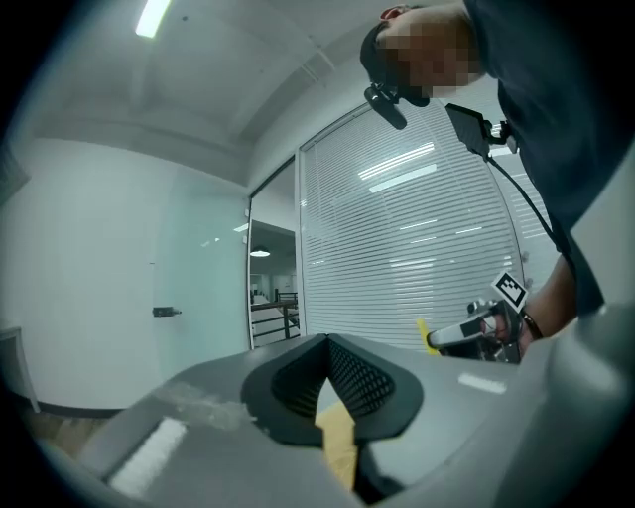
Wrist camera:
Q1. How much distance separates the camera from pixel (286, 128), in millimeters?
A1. 1368

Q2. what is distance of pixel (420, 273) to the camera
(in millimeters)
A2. 558

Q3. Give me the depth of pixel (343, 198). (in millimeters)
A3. 840

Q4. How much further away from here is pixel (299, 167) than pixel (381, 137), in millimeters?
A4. 403

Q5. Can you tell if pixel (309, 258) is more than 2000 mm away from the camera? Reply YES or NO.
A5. NO

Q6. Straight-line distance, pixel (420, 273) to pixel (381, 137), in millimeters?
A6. 790

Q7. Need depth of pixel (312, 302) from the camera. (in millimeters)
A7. 883

